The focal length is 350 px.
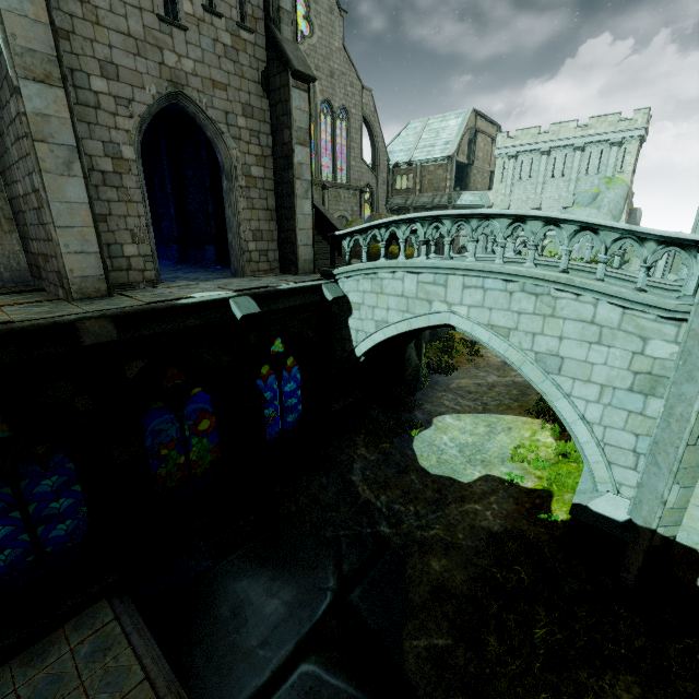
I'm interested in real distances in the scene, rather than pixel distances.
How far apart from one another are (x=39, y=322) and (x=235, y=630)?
282 inches

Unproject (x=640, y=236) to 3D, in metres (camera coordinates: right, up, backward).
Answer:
(5.42, 2.10, -6.51)

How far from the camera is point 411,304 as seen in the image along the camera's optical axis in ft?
32.4

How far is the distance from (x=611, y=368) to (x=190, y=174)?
679 inches

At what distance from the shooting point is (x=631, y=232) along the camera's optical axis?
6.57m

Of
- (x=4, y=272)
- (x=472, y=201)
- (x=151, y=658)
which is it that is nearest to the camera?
(x=151, y=658)

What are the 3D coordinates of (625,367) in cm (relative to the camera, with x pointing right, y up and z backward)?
(553, -36, -701)

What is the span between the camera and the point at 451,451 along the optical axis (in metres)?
12.8

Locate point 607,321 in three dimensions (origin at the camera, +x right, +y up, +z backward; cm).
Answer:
(518, 56, -701)

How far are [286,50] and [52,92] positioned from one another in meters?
6.61

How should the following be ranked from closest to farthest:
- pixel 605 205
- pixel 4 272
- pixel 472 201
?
pixel 4 272 < pixel 605 205 < pixel 472 201

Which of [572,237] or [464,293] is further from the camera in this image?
[464,293]

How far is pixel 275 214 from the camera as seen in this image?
1244cm

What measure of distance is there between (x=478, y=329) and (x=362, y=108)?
118 ft

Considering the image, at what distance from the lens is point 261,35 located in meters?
10.7

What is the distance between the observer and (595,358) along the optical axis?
287 inches

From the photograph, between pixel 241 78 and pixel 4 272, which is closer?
pixel 4 272

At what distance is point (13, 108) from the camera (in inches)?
269

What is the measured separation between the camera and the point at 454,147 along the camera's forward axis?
4206cm

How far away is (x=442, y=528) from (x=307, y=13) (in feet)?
126

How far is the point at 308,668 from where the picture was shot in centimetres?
675

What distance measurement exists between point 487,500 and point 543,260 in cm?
724

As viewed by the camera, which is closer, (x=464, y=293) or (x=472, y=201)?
(x=464, y=293)
